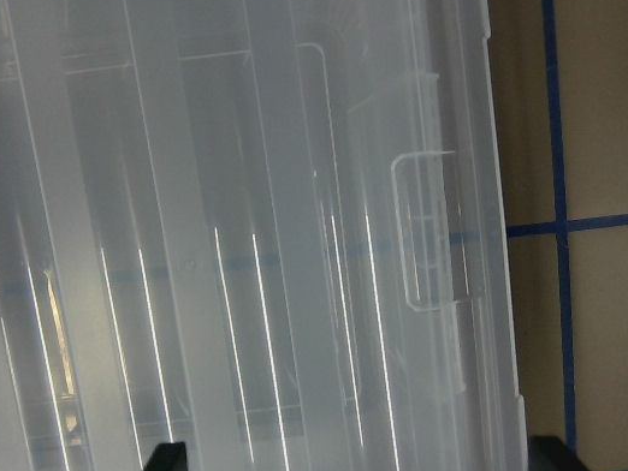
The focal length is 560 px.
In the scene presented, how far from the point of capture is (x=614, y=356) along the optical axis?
1.653 feet

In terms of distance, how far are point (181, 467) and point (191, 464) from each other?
1.023ft

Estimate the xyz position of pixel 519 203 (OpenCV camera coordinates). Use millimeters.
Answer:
(178, -28, 486)

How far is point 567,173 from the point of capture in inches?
19.09

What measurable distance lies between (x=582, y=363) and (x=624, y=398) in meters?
0.054

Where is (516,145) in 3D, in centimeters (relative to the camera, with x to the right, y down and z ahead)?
(17.3, -7.7, 48.1)

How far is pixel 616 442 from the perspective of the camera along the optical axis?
514mm

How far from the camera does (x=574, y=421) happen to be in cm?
51.0

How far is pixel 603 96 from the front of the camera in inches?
18.87

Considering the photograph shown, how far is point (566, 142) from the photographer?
48.2 cm

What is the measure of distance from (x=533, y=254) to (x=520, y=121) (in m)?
0.115

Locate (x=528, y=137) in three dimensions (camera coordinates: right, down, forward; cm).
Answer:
(18.3, -8.4, 48.1)

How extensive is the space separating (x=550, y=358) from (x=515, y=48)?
10.76 inches

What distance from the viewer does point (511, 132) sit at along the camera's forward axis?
0.480 meters

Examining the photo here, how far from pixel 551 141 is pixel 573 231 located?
0.081 meters

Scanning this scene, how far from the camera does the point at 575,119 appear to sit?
0.480m

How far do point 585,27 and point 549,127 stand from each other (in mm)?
87

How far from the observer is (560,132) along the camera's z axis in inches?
18.93
